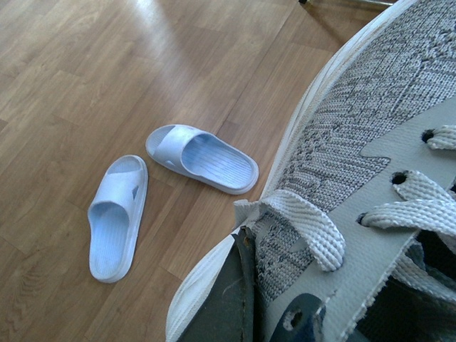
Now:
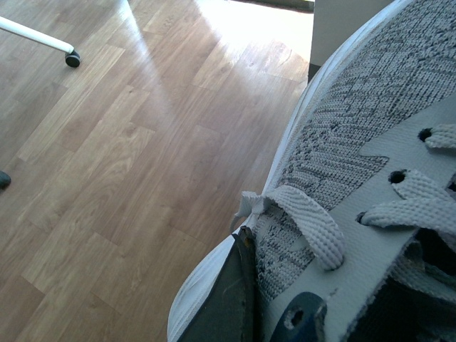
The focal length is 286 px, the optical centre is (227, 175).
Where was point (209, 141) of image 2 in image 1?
hidden
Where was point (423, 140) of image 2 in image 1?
on the gripper
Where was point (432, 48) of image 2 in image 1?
on the gripper
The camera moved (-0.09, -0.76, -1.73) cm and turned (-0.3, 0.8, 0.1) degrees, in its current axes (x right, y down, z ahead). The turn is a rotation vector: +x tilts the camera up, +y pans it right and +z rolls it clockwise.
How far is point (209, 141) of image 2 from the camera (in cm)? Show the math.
Same point in image 1: hidden, so can't triangulate
Estimated depth ~ 72.7 cm
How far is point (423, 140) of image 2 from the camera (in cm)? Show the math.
Same point in image 1: it moves with the camera, so can't triangulate
Estimated depth ~ 7.2 cm
